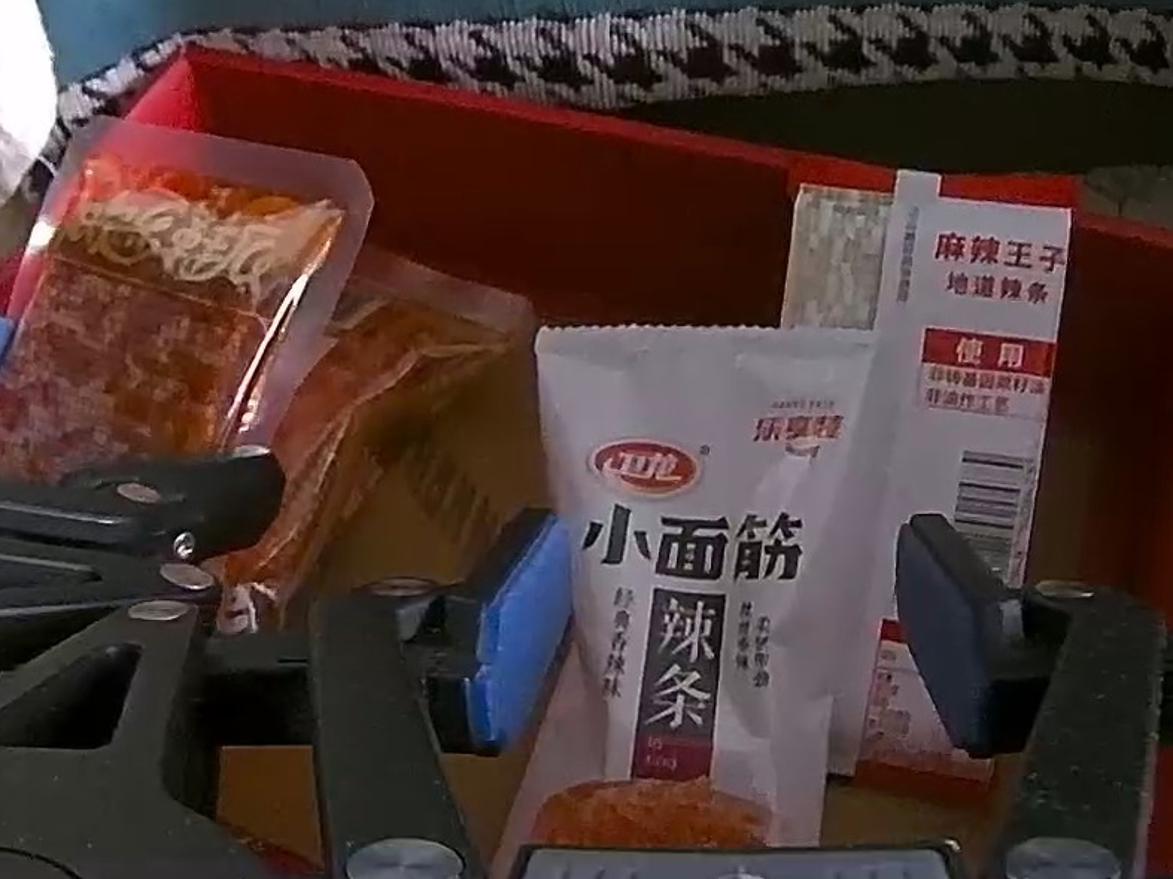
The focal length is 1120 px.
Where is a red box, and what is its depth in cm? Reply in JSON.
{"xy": [613, 219], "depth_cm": 27.1}
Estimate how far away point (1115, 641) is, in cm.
8.4
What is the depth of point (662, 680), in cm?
20.3
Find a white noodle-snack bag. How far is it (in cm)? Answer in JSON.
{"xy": [696, 455], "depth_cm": 22.6}
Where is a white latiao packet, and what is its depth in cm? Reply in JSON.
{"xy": [962, 300], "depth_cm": 22.7}
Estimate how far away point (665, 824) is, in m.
0.19
